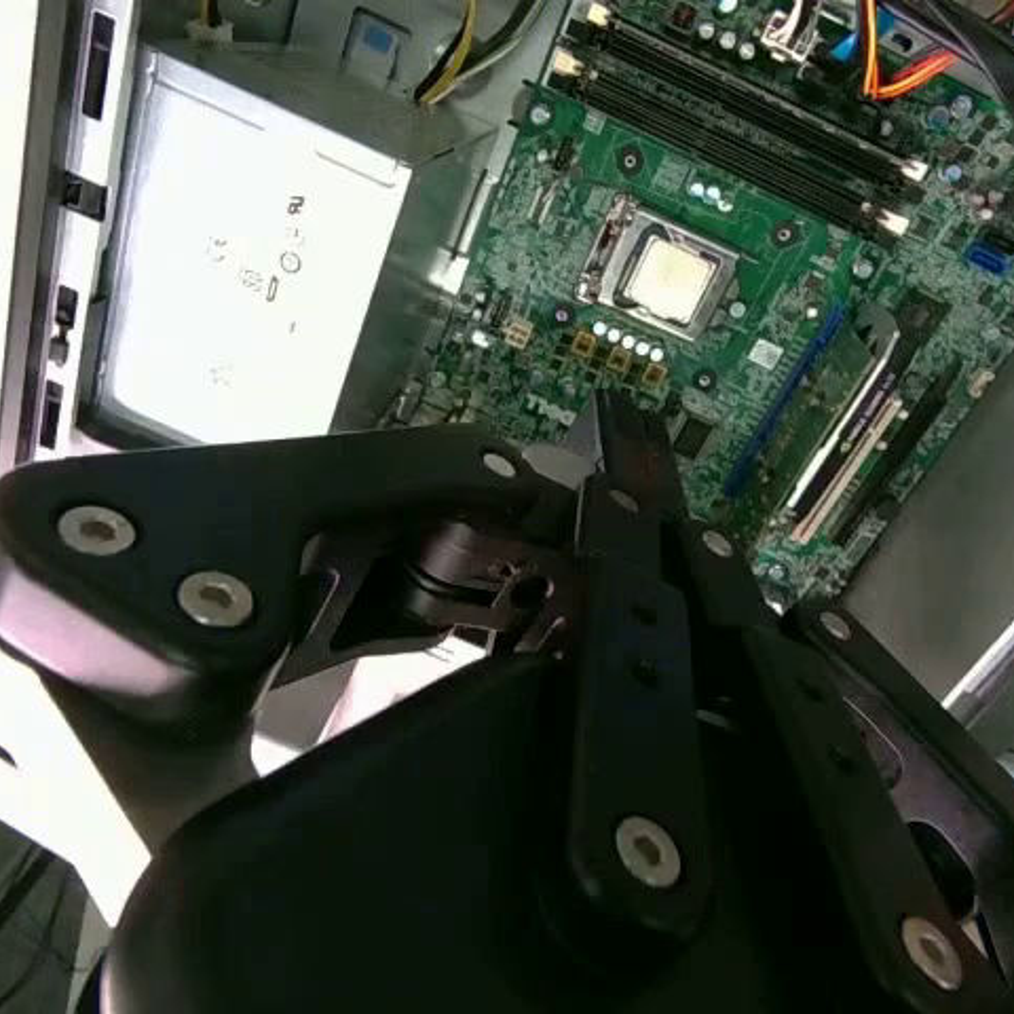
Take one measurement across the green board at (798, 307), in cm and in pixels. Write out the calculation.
Actual size ≈ 24.1 cm
Edge pixels: (508, 169), (980, 394)
Size in pixels = sqrt((980 - 508)^2 + (394 - 169)^2) = 523 px
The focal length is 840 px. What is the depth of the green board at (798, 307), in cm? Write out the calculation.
Depth = focal length * actual size / size in pixels = 840 * 24.1 / 523 = 38.7 cm
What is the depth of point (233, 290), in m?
0.260
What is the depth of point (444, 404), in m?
0.427
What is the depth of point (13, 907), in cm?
194.3
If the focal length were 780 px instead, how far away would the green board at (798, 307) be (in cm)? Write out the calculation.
Depth = focal length * actual size / size in pixels = 780 * 24.1 / 523 = 35.9 cm
